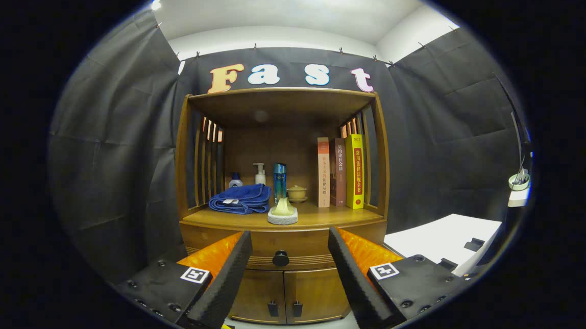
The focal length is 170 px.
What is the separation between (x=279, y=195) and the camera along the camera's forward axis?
0.69 m

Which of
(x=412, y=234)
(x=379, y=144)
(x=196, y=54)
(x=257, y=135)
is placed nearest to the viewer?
(x=379, y=144)

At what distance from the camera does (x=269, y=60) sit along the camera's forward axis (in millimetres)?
1181

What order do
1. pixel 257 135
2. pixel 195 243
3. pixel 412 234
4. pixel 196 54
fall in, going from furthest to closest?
pixel 196 54
pixel 257 135
pixel 412 234
pixel 195 243

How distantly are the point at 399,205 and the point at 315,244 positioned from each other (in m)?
1.08

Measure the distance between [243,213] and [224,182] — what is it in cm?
30.8

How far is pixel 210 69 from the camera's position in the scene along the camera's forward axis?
110.6 cm

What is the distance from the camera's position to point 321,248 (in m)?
0.36

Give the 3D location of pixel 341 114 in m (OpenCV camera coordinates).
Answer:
(0.190, -0.222, 0.603)

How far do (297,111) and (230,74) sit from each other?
987 millimetres

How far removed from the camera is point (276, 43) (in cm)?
123.7

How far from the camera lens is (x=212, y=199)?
0.49 m

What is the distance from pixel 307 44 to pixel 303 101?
140.1 centimetres

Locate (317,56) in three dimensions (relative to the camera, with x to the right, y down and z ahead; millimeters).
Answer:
(238, -1154, 1229)

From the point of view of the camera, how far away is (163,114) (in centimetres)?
89.0

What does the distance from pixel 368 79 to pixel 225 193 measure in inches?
59.81

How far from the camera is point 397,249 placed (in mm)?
386

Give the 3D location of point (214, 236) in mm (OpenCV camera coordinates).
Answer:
(-193, 205, 345)

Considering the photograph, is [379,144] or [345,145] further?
[345,145]

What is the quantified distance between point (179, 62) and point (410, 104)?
2.24m

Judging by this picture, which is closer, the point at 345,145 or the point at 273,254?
the point at 273,254

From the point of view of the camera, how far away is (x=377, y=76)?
1224 millimetres

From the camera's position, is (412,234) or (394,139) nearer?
(412,234)
